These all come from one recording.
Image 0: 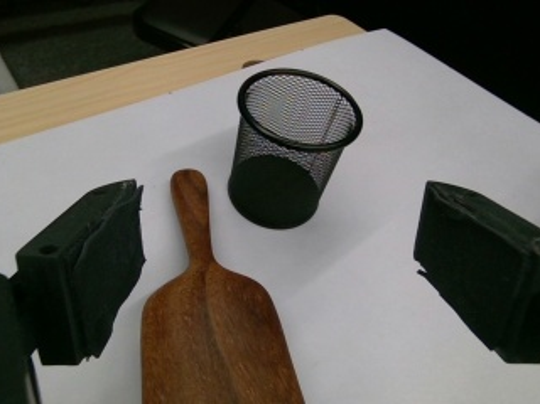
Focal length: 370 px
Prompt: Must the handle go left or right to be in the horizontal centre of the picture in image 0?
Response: Right

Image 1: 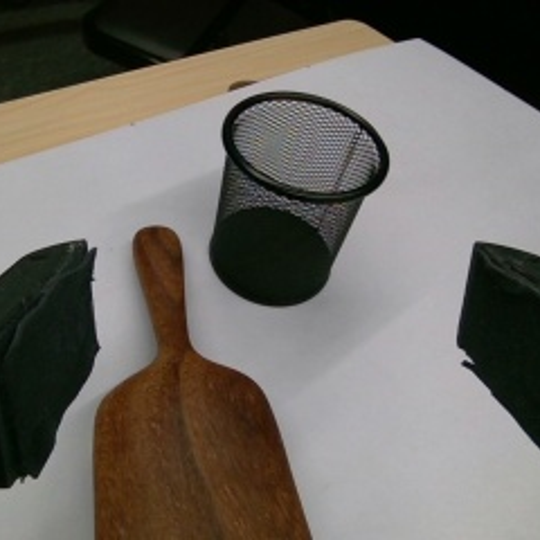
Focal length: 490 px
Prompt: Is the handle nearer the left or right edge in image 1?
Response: Left

